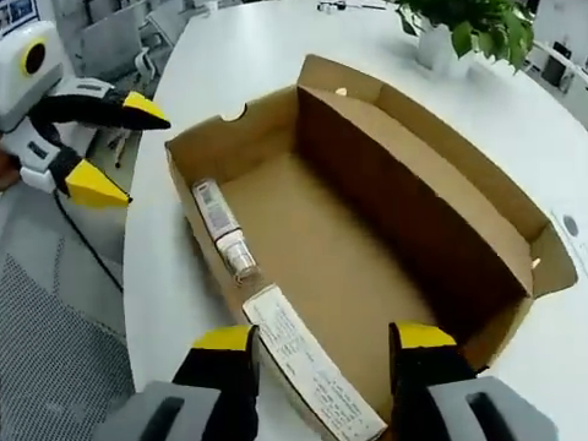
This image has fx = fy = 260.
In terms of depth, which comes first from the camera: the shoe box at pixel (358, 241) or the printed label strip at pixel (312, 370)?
the printed label strip
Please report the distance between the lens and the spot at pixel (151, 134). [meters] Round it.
about 0.37 m
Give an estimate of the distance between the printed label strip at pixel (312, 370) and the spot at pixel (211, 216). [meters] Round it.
about 0.17 m
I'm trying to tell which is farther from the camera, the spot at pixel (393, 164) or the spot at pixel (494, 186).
the spot at pixel (494, 186)
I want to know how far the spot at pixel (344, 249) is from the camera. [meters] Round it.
about 0.24 m
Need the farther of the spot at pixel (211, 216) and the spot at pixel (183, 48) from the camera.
the spot at pixel (183, 48)
